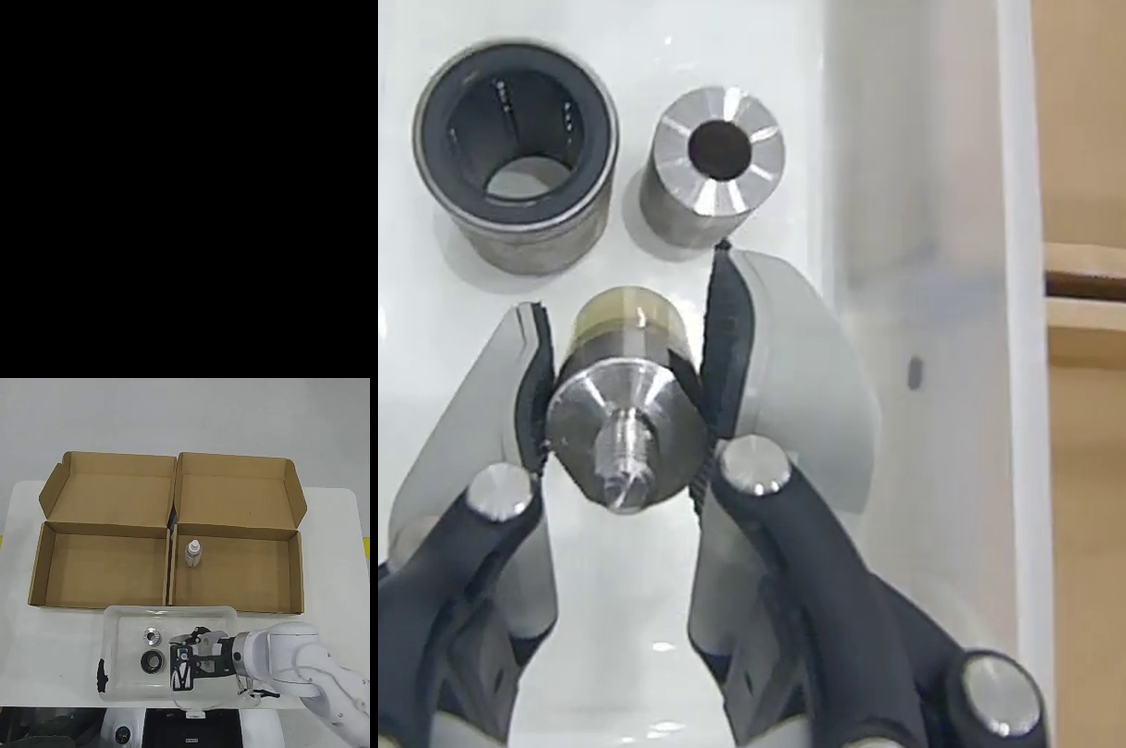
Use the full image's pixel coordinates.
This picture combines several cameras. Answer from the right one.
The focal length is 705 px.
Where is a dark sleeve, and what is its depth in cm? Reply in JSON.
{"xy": [516, 155], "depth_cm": 23.8}
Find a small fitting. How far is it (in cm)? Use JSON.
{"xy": [617, 418], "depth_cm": 10.7}
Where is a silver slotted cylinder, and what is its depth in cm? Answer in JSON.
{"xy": [713, 164], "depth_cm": 20.1}
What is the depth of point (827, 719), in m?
0.06
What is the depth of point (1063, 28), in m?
0.26
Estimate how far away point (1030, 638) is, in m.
0.14
